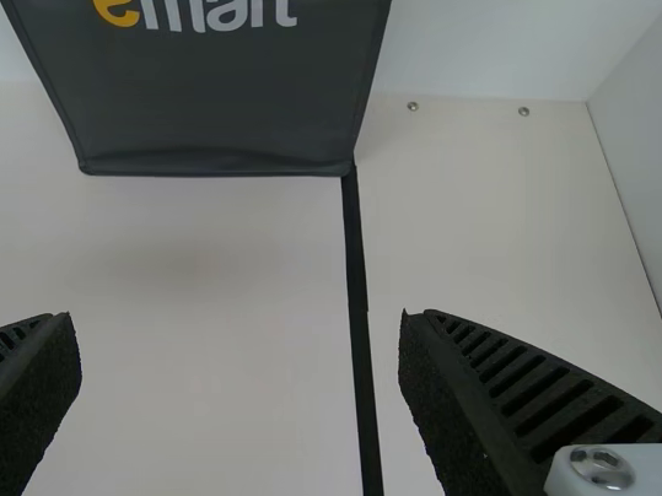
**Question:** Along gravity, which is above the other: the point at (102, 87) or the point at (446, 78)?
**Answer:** The point at (102, 87).

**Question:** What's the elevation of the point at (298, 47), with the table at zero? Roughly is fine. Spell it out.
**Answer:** Seventeen centimetres.

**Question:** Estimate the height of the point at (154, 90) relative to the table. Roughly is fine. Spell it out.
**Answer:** Twelve centimetres.

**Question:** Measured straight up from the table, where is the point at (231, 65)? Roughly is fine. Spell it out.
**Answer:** Fifteen centimetres.

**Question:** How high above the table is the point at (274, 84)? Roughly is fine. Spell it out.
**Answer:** Thirteen centimetres.

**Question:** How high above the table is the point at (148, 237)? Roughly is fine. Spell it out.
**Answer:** Zero centimetres.

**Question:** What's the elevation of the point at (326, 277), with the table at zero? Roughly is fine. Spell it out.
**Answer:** Zero centimetres.

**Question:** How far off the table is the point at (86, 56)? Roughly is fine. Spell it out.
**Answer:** Fifteen centimetres.

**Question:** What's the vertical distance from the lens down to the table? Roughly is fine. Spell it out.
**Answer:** Forty-three centimetres.

